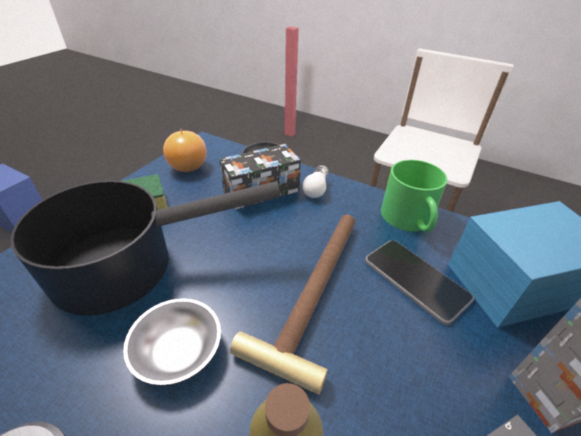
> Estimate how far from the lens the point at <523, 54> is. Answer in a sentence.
From where the picture was taken, the point at <523, 54> is about 211.8 centimetres away.
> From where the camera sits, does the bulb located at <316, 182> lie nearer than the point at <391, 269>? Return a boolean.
false
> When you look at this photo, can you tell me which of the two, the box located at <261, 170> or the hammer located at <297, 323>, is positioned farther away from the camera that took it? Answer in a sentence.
As for the box located at <261, 170> and the hammer located at <297, 323>, the farther away is the box.
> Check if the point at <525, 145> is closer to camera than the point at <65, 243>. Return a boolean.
false
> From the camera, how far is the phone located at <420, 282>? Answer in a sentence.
The distance between the lens and the phone located at <420, 282> is 50.1 centimetres.
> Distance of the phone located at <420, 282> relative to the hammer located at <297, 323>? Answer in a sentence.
The straight-line distance between the hammer located at <297, 323> and the phone located at <420, 282> is 19.4 centimetres.
